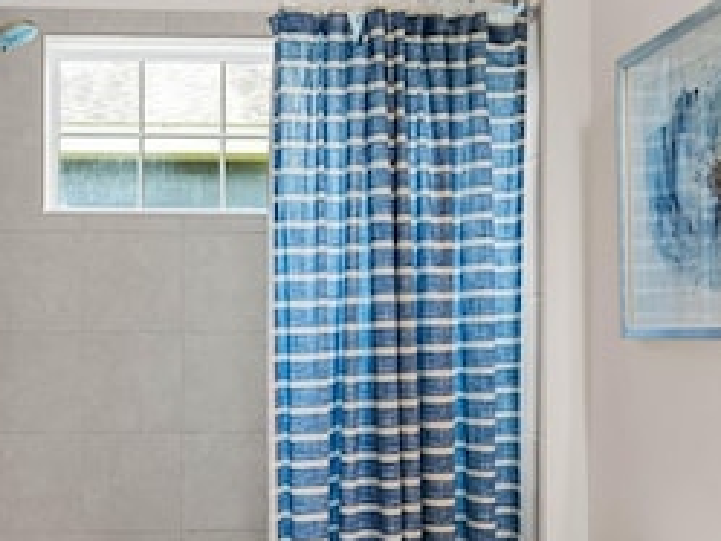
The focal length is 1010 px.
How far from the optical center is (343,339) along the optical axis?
2.11 metres

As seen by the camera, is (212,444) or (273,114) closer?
(273,114)

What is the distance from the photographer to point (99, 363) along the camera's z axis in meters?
2.76

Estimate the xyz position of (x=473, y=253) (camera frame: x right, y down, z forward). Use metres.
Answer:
(0.22, -0.03, 2.18)

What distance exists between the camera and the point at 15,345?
107 inches

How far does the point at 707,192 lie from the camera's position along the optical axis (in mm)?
1708

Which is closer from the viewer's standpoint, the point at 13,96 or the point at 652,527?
the point at 652,527

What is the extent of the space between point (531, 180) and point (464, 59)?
0.29m

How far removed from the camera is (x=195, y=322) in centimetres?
284

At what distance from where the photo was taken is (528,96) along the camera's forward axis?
2.25m

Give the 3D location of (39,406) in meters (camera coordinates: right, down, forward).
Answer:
(-0.90, 0.38, 2.72)

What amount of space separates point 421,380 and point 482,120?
0.56m

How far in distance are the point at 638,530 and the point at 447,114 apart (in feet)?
3.01

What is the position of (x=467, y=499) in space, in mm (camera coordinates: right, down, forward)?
(222, 488, 2170)

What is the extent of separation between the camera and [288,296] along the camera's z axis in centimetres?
210

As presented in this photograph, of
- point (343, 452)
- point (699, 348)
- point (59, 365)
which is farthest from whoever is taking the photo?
point (59, 365)

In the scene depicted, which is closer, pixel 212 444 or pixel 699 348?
pixel 699 348

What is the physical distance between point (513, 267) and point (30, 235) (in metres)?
1.34

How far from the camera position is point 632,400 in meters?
1.95

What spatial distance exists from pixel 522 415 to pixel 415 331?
11.9 inches

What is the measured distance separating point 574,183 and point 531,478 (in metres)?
0.62

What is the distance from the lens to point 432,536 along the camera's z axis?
7.01 feet

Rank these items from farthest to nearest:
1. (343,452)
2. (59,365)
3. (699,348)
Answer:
(59,365), (343,452), (699,348)
